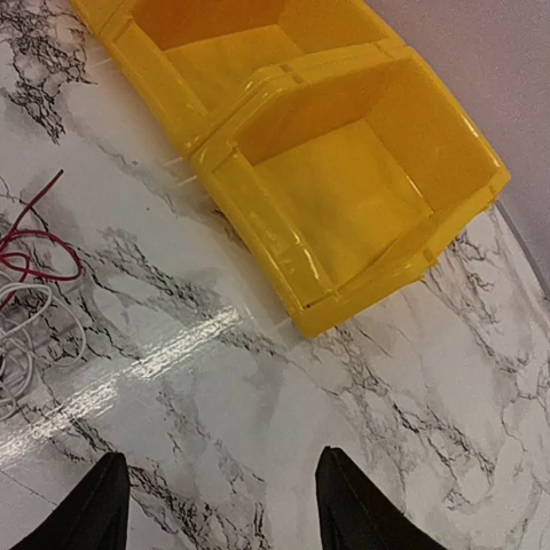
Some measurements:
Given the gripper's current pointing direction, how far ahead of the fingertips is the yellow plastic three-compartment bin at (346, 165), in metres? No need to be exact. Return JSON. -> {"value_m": 0.22}
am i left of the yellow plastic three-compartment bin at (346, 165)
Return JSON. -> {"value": true}
